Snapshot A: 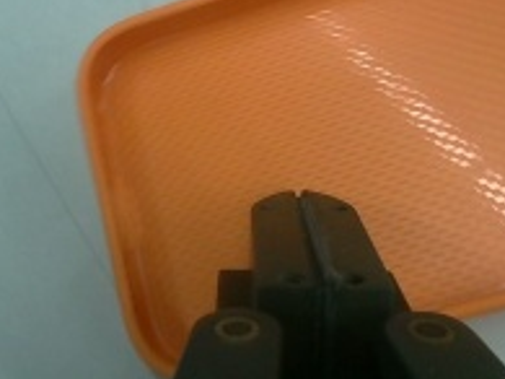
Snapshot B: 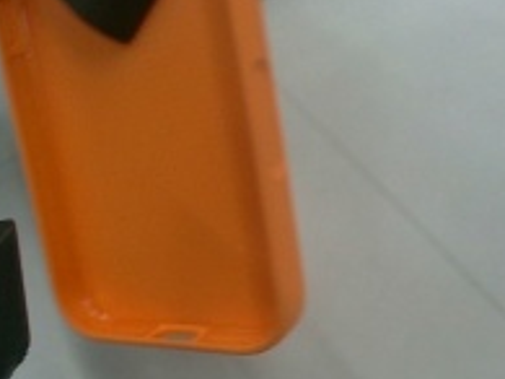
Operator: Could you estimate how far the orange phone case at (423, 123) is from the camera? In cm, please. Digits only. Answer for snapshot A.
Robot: 11.6
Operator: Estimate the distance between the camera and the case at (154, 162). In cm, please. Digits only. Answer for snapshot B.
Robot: 15.0
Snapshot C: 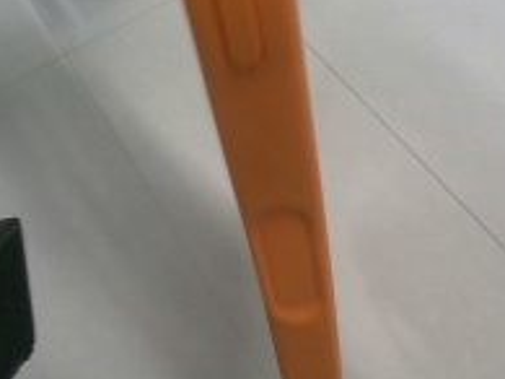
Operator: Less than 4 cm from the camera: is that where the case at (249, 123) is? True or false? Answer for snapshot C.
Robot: False.
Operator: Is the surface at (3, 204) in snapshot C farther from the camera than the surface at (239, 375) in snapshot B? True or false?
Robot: True.
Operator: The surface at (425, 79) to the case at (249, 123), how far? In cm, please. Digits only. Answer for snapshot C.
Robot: 17.9
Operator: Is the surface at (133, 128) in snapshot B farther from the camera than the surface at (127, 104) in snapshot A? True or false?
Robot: True.
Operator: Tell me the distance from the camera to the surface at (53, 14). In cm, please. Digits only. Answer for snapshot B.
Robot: 15.2
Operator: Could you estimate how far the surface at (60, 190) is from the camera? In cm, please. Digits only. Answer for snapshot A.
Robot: 12.4
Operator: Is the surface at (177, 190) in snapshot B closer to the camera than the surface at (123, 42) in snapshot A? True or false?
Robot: False.
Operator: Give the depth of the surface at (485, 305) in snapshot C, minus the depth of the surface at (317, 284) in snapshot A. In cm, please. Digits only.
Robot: 10.8
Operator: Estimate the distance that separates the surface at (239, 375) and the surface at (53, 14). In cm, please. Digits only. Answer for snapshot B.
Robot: 13.1
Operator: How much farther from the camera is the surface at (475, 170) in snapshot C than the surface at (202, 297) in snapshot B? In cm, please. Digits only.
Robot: 5.5
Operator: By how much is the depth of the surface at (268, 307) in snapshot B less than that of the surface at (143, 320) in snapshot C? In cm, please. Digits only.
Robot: 5.1
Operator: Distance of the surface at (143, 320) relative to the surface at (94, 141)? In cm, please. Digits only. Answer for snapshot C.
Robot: 8.3
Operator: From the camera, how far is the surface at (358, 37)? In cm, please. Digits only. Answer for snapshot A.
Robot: 12.1
